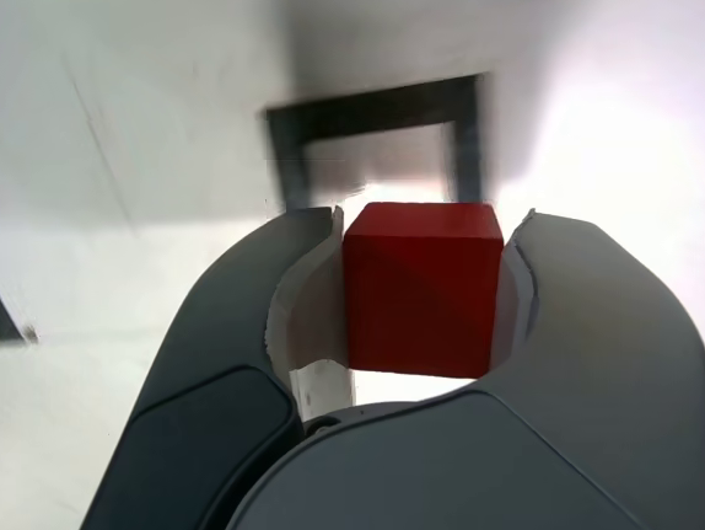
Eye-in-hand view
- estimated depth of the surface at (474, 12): 18.9 cm.
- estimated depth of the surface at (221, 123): 21.4 cm.
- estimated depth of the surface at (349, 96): 20.6 cm.
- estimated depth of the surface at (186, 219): 23.6 cm.
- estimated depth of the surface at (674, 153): 21.1 cm.
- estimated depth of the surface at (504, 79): 20.0 cm.
